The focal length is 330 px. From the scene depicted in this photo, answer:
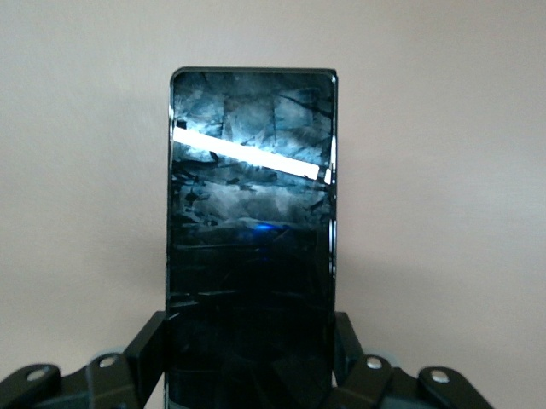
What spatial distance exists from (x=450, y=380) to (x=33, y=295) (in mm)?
232

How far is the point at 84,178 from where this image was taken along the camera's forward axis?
20.5cm

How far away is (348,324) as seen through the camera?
138mm

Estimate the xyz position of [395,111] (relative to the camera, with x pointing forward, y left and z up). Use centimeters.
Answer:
(21.9, -8.0, 6.3)

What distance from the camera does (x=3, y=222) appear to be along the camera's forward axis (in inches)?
7.99

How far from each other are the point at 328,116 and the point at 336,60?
0.321 feet

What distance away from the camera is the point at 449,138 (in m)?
0.224

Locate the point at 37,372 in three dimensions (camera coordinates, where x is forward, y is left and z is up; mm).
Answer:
(104, 75, -53)

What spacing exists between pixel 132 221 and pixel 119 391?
0.434 ft

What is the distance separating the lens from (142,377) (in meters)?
0.120

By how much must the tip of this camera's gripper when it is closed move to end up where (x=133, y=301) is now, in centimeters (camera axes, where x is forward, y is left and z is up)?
(4.8, 8.1, -0.2)

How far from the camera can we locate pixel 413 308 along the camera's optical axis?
0.748 feet

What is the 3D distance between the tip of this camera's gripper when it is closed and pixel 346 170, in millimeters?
115

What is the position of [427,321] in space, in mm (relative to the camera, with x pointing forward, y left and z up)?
(229, -107, -81)

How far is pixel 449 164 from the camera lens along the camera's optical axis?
0.225 metres

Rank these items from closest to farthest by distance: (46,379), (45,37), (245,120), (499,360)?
(46,379) → (245,120) → (45,37) → (499,360)

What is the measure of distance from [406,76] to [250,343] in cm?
19.2

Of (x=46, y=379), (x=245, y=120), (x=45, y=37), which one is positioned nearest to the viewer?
(x=46, y=379)

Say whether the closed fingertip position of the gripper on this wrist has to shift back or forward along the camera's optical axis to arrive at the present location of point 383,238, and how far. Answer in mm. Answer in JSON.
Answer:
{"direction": "forward", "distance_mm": 60}

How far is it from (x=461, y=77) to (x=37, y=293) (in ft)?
1.025

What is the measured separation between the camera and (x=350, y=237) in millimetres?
221

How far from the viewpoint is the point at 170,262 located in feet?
0.456

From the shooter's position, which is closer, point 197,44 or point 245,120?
point 245,120

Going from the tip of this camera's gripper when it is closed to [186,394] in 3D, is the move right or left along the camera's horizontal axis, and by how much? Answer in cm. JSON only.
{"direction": "left", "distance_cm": 2.7}

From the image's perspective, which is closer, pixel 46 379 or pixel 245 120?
pixel 46 379

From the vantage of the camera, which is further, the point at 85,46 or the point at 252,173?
the point at 85,46

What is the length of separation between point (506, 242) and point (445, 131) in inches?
3.56
